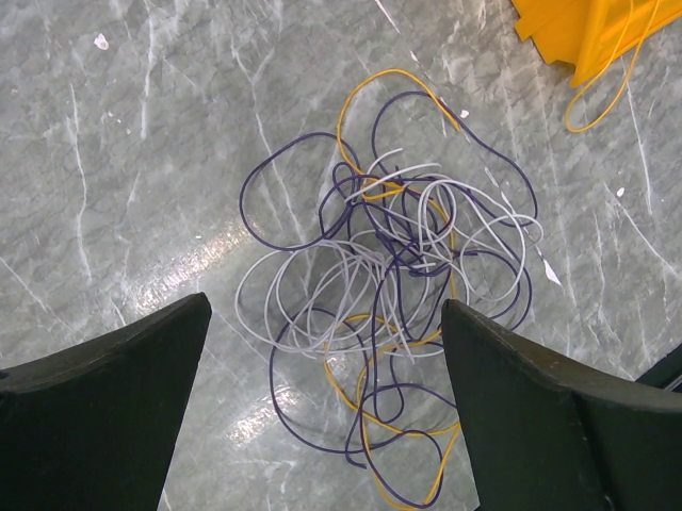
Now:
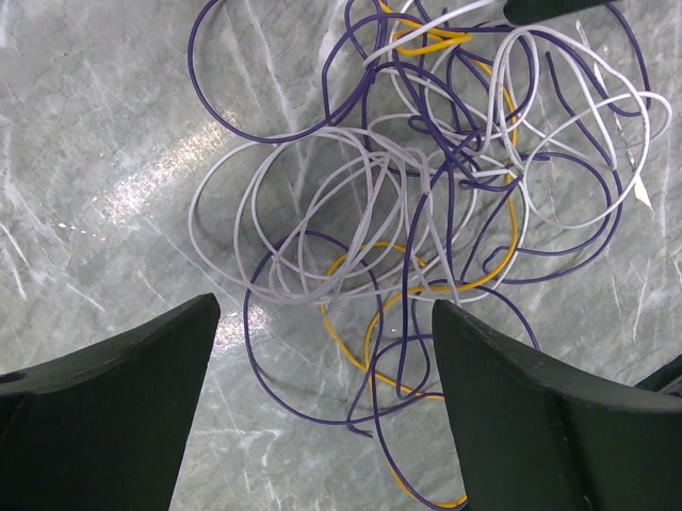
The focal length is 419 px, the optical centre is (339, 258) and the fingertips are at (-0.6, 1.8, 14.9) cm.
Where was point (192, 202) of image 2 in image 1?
[237, 290]
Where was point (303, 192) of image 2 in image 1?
[310, 282]
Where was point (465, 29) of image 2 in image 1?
[407, 179]
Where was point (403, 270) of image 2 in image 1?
[380, 334]
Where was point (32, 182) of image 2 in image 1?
[138, 279]
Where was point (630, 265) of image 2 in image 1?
[553, 328]
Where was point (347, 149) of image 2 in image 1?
[338, 253]
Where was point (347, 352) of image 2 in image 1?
[344, 397]
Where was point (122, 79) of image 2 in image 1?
[198, 215]
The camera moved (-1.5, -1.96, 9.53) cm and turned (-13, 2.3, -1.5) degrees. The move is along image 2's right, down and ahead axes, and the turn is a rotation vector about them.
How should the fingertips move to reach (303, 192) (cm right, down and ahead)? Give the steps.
Match in image 1: (310, 282)
Lens distortion: small
Without the rotation = (310, 282) rotated by (13, -2.3, 1.5) degrees = (293, 185)
Parallax in x = 293 - 303 = -10 px
Pixels from centre = 293 - 339 = -46 px
Depth = (focal length × move right - pixels from centre × move ahead) / parallax = (419 × (-1.5) - (-46) × 9.53) / (-10) = (-628.5 - (-438.38)) / (-10) = -190.12 / (-10) = 19.0 cm
Right of the camera = (x - centre x) × depth / focal length = (303 - 339) × 19.0 / 419 = -1.6 cm
Down from the camera = (y - centre y) × depth / focal length = (192 - 258) × 19.0 / 419 = -3.0 cm
From the fingertips = (right, down, depth) - fingertips = (-1.6, -3.0, 19.0) - (-0.6, 1.8, 14.9) = (-1.0, -4.8, 4.1) cm
Between the fingers? no
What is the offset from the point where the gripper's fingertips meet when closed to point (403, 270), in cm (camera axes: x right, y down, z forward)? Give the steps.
Match in image 1: (380, 334)
Lens distortion: small
Without the rotation = (380, 334) rotated by (13, -2.3, 1.5) degrees = (362, 239)
Parallax in x = 362 - 403 = -41 px
Pixels from centre = 362 - 339 = 23 px
Depth = (focal length × move right - pixels from centre × move ahead) / parallax = (419 × (-1.5) - 23 × 9.53) / (-41) = (-628.5 - 219.19) / (-41) = -847.69 / (-41) = 20.7 cm
Right of the camera = (x - centre x) × depth / focal length = (403 - 339) × 20.7 / 419 = 3.2 cm
Down from the camera = (y - centre y) × depth / focal length = (270 - 258) × 20.7 / 419 = 0.6 cm
From the fingertips = (right, down, depth) - fingertips = (3.2, 0.6, 20.7) - (-0.6, 1.8, 14.9) = (3.8, -1.2, 5.8) cm
Between the fingers? no
